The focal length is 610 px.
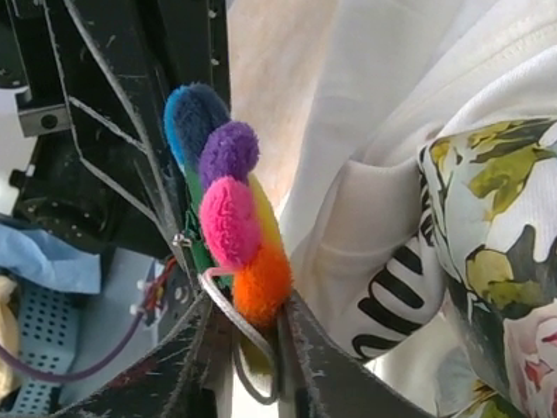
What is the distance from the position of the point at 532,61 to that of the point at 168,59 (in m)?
0.102

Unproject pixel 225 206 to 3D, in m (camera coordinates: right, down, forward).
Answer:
(-0.011, -0.001, 0.123)

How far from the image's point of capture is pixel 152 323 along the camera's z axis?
553mm

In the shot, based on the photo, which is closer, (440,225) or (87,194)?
(440,225)

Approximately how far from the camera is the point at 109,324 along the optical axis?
2.311ft

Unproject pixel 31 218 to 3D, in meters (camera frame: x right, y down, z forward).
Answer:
(-0.191, 0.008, 0.466)

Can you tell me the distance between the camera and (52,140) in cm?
46.6

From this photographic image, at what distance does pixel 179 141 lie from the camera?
0.495 feet

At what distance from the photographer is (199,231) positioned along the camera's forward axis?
0.168 meters

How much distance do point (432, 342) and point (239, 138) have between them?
10.9 cm

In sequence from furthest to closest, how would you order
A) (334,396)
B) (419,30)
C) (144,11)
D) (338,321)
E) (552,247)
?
(419,30) → (144,11) → (338,321) → (552,247) → (334,396)

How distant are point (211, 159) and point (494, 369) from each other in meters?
0.071

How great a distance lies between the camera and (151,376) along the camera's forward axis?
90mm

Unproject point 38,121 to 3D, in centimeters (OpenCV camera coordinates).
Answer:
(-8.8, -3.2, 22.1)

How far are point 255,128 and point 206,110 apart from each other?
1.115 ft

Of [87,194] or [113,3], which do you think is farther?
[87,194]

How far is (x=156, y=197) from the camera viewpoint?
0.193 metres

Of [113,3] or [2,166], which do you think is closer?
[113,3]

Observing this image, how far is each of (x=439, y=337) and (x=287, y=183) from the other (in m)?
0.214

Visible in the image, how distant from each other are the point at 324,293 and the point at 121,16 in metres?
0.098

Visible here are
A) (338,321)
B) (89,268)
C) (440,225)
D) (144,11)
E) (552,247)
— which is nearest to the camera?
(552,247)

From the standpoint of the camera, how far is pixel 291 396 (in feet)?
0.291

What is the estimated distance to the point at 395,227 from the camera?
0.148 m
